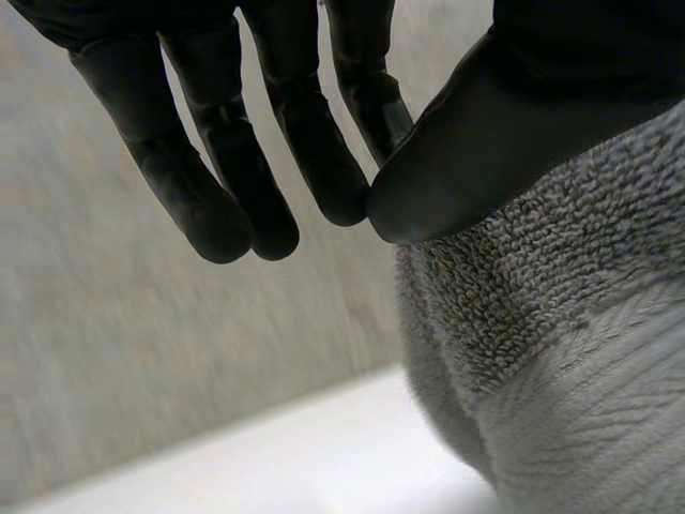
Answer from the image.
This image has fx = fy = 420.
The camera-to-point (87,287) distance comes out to fifty-eight centimetres.
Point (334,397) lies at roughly sixty-five centimetres from the camera.
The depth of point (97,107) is fifty-seven centimetres.
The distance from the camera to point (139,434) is sixty-one centimetres.
